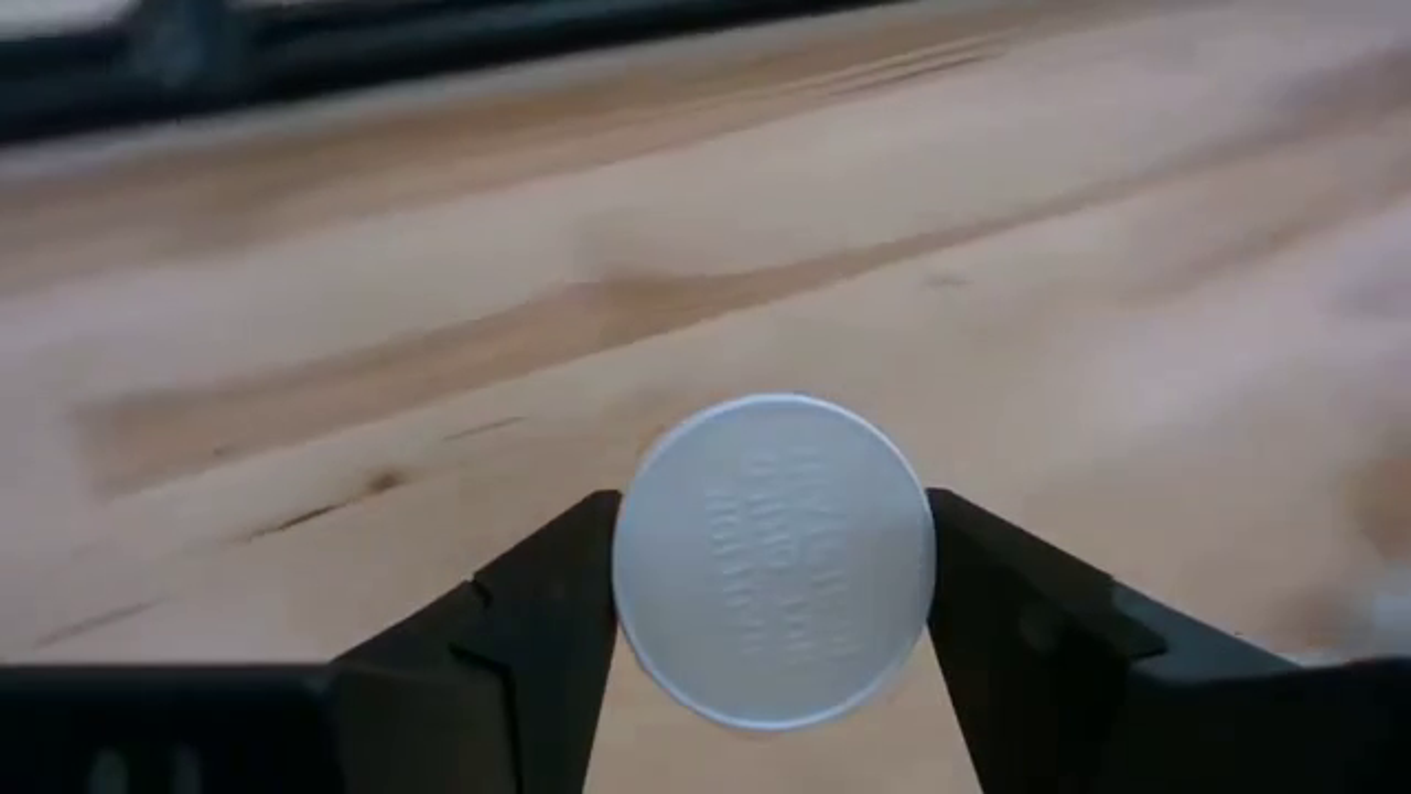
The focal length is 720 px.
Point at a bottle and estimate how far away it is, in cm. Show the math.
Position in the image: (772, 559)
Endpoints: (773, 395), (773, 728)
Size in the image = 728 - 395 = 333 px
Physical size: about 4.4 cm
Depth = focal length * physical size / size in the image = 720 * 4.4 / 333 = 9.5 cm
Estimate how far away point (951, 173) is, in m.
0.264
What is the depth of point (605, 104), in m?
0.229
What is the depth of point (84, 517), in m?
0.177
